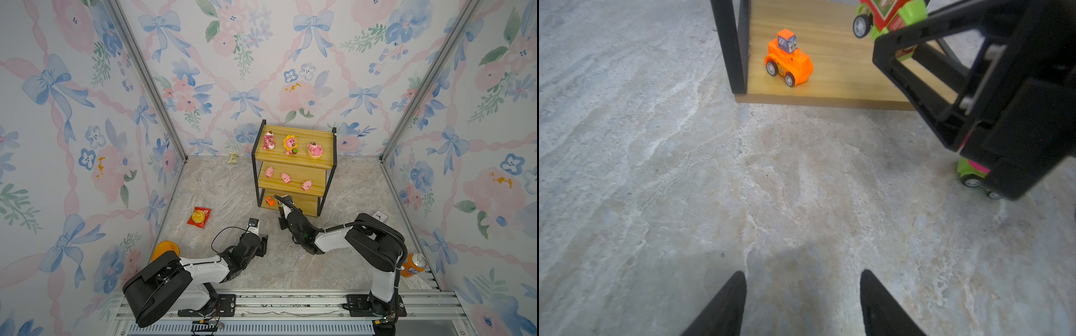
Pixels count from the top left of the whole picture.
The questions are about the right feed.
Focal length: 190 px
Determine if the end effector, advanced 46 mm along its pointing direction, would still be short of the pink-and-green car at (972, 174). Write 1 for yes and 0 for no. 1
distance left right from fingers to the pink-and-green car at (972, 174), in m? 0.152 m right.
